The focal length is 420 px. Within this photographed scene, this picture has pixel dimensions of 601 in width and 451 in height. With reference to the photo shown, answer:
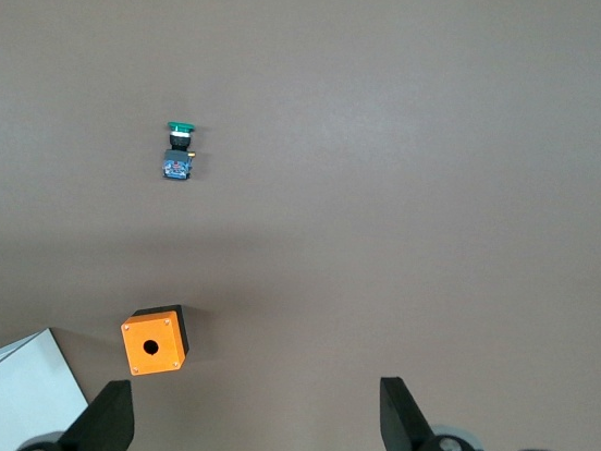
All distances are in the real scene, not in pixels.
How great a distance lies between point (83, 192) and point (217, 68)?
0.886 feet

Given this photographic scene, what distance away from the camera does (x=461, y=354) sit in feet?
2.21

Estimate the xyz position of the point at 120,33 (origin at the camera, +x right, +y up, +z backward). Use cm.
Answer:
(-25.5, 27.2, -58.8)

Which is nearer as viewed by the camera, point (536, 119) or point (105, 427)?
point (105, 427)

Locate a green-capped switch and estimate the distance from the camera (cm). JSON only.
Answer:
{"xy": [179, 149], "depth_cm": 59.6}

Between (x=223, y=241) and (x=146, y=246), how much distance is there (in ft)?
0.39

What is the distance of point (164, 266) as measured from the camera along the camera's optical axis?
0.64 m

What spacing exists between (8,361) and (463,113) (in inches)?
28.01

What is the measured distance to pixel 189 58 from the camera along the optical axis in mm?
597

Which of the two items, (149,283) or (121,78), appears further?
(149,283)

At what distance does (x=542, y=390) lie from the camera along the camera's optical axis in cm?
69.0

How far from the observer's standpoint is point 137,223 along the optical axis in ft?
2.05

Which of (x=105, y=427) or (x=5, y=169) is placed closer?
(x=105, y=427)

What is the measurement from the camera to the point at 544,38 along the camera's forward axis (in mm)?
614

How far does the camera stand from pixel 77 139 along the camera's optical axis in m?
0.60

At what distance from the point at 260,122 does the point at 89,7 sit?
0.943 ft

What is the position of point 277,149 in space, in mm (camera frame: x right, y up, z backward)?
(-35, 111, -619)

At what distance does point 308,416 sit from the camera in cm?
68.1
